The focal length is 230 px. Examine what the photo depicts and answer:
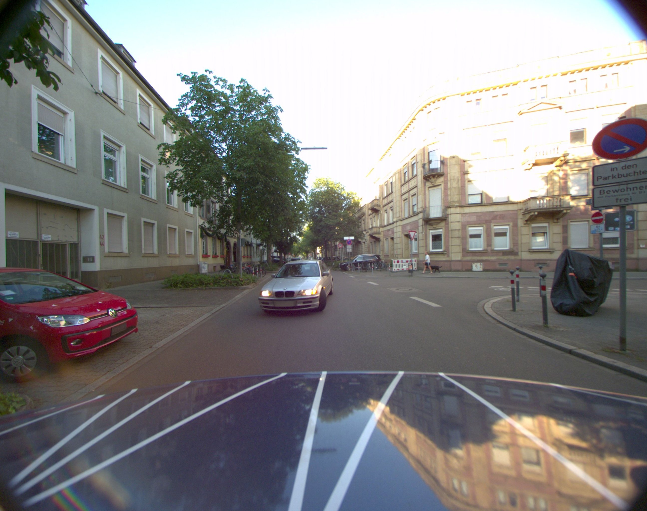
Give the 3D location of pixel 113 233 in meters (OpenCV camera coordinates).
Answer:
(-10.66, -1.22, 11.49)

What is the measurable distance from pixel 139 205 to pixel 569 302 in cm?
1862

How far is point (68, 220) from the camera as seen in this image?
9.72 metres

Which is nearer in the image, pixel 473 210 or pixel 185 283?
pixel 185 283

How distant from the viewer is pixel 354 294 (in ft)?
31.1

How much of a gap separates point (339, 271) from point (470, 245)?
12.6 m

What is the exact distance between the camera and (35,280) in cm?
400

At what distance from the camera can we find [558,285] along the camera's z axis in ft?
18.1

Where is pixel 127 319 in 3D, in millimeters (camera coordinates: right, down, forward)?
(-3619, 1137, 4169)

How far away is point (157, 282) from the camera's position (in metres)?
14.5

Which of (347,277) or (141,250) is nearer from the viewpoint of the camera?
(141,250)

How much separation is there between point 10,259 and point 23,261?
14.7 inches

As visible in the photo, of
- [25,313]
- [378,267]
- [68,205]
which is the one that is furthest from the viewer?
[378,267]

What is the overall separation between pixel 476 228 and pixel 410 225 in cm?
559

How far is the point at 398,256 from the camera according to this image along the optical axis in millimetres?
24790

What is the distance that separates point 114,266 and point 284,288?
10.7 meters

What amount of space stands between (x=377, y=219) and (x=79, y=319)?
3035 cm

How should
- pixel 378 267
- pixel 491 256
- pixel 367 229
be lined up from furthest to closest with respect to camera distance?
pixel 367 229 → pixel 378 267 → pixel 491 256

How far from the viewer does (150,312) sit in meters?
7.22

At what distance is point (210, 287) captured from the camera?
37.7ft

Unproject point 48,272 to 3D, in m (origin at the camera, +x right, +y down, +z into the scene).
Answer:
(-10.86, 0.56, 8.91)

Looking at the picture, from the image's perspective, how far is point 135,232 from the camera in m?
12.8

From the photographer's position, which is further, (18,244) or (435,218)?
(435,218)
